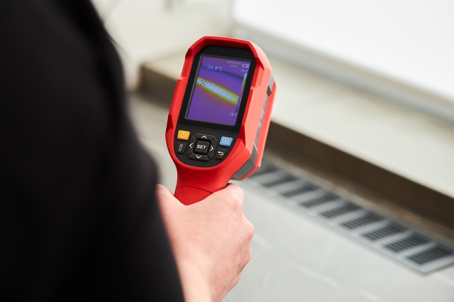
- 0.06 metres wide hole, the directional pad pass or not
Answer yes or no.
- Yes
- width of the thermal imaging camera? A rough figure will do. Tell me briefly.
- roughly 0.09 metres
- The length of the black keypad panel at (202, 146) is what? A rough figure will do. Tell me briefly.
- Somewhere around 0.05 metres.
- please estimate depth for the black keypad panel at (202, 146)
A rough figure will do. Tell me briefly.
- 0.54 metres from the camera.
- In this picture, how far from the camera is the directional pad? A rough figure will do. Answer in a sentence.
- I'd estimate 0.54 metres.
